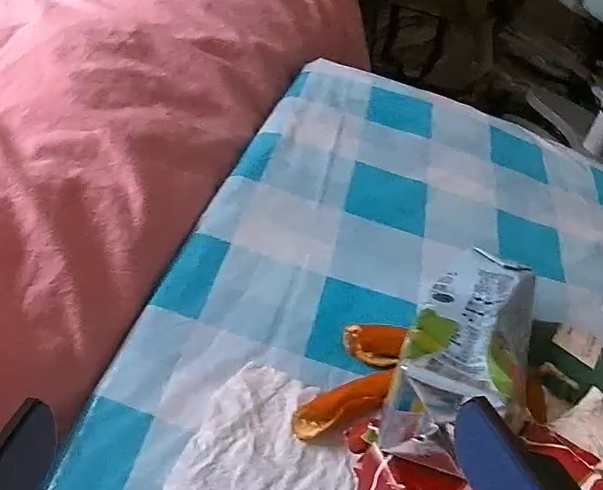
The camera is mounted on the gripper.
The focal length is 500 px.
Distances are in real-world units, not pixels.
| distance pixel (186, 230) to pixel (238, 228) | 3.0 cm |
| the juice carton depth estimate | 18.5 cm |
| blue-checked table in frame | 1 |
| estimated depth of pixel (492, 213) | 34.4 cm |
